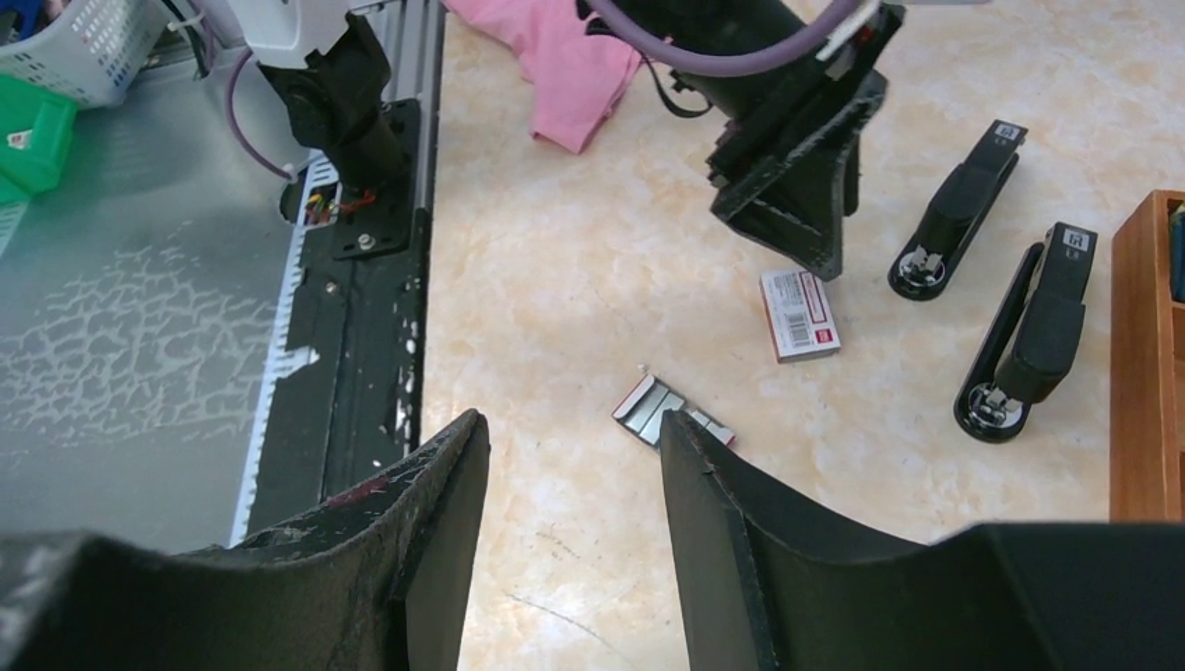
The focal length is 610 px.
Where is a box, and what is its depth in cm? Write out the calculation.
Location: (800, 315)
Opposite edges: (767, 321), (829, 305)
Apparent span = √((829 - 767)² + (321 - 305)²) = 64 px
True span ≈ 4.2 cm
Distance = focal length · true span / apparent span = 610 · 4.2 / 64 = 40.0 cm
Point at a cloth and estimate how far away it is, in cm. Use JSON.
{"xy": [577, 66], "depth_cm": 57.0}
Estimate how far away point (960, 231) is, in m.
0.36
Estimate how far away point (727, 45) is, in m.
0.28
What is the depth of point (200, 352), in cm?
50.3
